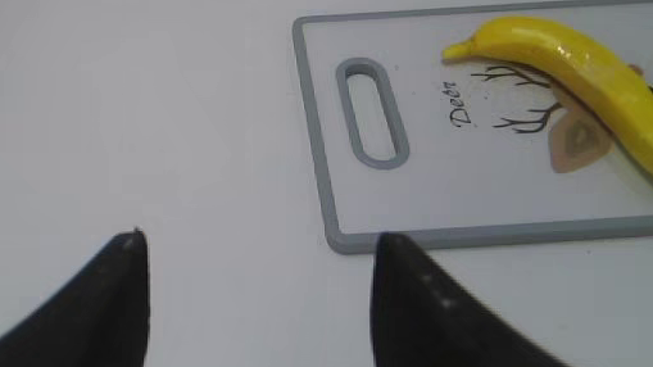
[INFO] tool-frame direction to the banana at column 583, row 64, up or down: Down
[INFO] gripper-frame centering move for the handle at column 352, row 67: Right 0.078m / down 0.068m
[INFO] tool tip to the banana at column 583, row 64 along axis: 0.339m
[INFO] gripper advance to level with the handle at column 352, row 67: 0.383m
